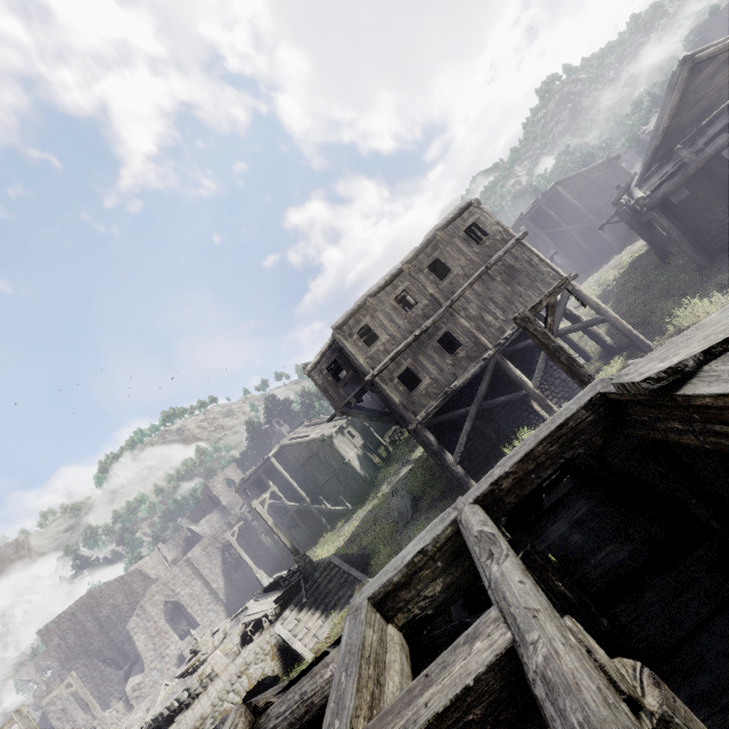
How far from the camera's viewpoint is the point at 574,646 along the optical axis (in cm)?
220

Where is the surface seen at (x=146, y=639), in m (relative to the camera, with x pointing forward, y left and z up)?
(32.91, 19.69, -24.83)

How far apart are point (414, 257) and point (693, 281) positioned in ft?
43.2

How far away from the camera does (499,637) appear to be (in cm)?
260

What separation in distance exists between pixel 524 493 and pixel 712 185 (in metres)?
22.1

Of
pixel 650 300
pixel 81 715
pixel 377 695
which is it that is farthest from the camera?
pixel 81 715

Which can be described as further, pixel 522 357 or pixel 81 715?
pixel 81 715

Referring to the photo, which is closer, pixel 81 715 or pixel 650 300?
pixel 650 300

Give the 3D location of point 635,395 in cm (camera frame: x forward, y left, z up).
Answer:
(409, -303, -35)

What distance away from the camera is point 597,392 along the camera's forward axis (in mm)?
4828

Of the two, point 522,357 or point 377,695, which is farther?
point 522,357

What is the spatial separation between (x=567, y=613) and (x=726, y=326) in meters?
3.88

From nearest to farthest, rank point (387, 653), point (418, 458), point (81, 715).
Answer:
1. point (387, 653)
2. point (418, 458)
3. point (81, 715)

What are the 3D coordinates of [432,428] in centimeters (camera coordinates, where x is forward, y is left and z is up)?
(1792, -333, -316)

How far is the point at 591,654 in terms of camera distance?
8.05 feet

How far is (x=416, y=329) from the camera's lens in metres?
16.4

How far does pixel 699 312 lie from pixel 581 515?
1169 centimetres

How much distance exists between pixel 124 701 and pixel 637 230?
54.0m

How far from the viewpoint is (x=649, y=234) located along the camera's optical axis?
27234 mm

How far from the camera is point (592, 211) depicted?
142 feet

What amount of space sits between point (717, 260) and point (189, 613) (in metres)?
48.1

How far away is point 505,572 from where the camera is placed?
3.09 metres

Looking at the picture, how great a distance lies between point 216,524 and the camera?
62.1m
